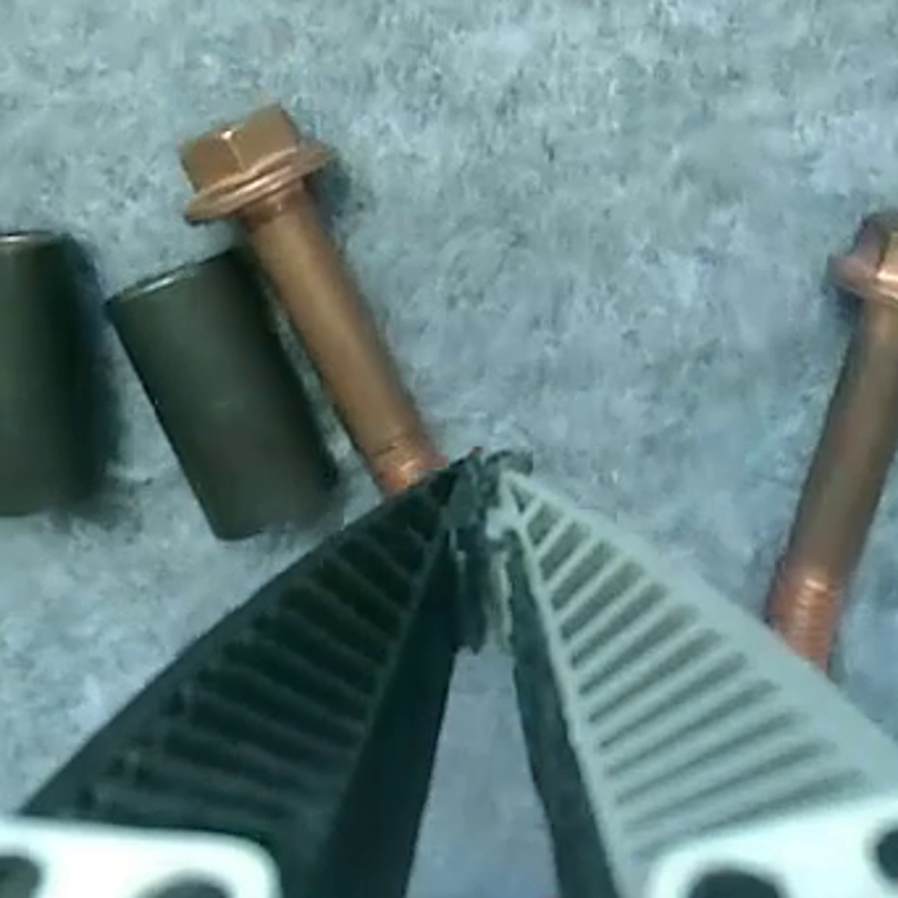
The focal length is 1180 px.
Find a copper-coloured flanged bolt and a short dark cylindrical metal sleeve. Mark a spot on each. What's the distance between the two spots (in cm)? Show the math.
Copper-coloured flanged bolt: at (250, 164), depth ≈ 14.0 cm
Short dark cylindrical metal sleeve: at (198, 332), depth ≈ 14.5 cm
Gap in the image plane ≈ 2.1 cm
Depth gap = 14.5 − 14.0 = 0.5 cm
Distance = √(gap in the image plane² + depth gap²) = √(2.1² + 0.5²) = 2.2 cm
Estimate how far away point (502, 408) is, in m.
0.16
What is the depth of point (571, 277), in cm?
15.7
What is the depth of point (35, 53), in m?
0.15
